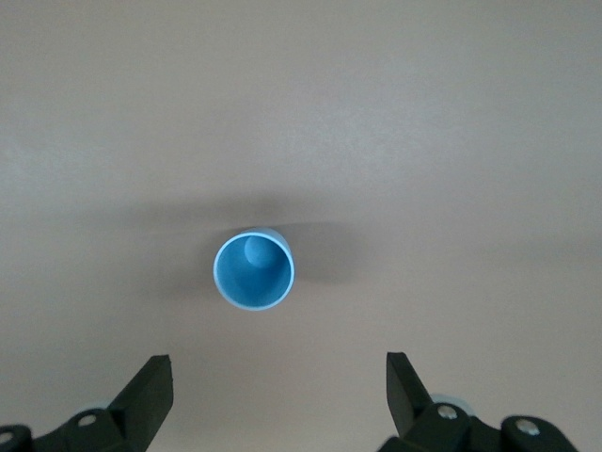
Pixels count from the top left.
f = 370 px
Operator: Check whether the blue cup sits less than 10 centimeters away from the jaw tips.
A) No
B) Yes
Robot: A) No
